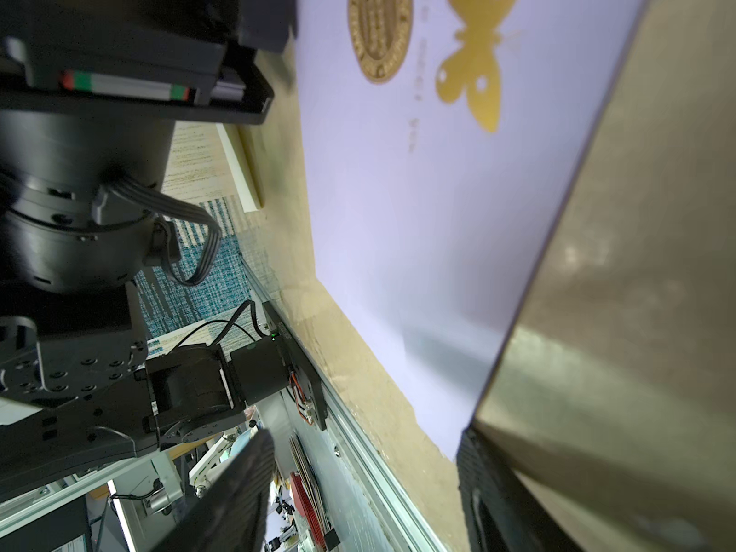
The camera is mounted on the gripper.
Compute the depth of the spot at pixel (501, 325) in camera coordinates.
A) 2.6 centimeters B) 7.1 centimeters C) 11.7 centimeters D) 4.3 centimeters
B)
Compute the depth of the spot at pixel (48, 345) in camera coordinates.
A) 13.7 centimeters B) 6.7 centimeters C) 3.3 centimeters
A)
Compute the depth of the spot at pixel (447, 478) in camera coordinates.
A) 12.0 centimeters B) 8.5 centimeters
A)
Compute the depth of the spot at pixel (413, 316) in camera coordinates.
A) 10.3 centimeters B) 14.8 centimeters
A)
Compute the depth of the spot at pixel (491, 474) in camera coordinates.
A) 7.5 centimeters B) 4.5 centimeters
A)
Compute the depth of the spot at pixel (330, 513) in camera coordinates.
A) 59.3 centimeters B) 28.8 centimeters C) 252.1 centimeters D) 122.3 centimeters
A)
